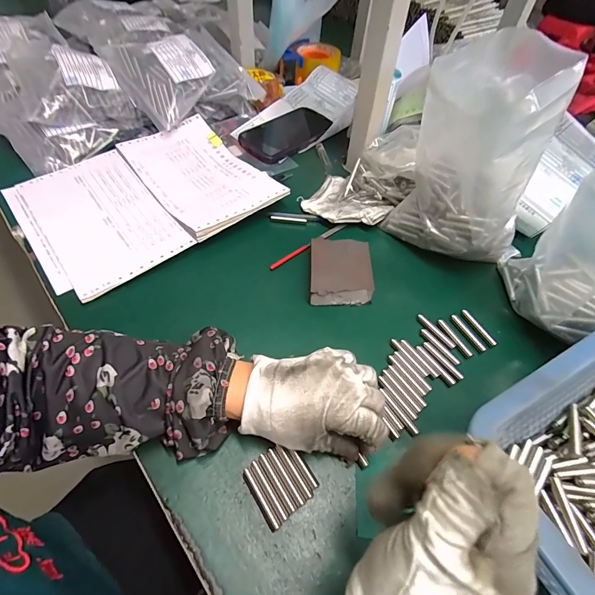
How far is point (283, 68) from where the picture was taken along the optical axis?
709 mm

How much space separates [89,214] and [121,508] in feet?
1.19

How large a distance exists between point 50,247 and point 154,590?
402 mm

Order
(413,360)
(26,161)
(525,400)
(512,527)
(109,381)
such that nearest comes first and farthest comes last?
1. (512,527)
2. (525,400)
3. (109,381)
4. (413,360)
5. (26,161)

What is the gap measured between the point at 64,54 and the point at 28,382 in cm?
53.0

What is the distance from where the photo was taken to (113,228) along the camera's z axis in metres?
0.45

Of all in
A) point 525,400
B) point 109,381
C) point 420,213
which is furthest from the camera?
point 420,213

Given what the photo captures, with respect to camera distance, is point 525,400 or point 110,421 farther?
point 110,421

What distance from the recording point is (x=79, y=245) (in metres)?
0.43

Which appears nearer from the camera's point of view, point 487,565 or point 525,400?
point 487,565

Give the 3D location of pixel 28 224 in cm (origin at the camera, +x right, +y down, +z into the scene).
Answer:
(-33.7, -9.2, 44.6)

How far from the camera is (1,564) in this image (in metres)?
0.20

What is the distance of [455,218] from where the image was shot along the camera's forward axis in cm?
38.7

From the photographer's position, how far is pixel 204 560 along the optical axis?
25.1cm

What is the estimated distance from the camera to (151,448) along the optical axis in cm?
29.3

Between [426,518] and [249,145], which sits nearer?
[426,518]

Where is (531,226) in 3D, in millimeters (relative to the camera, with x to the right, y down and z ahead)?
(298, -90, 451)

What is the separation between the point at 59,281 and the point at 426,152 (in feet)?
1.41

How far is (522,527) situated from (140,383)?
0.25m

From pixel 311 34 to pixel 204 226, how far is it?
2.047ft

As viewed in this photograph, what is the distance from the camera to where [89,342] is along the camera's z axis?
28.6cm

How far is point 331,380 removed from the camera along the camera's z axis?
27.7cm

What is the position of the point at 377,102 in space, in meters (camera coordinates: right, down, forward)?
(0.106, -0.260, 0.472)
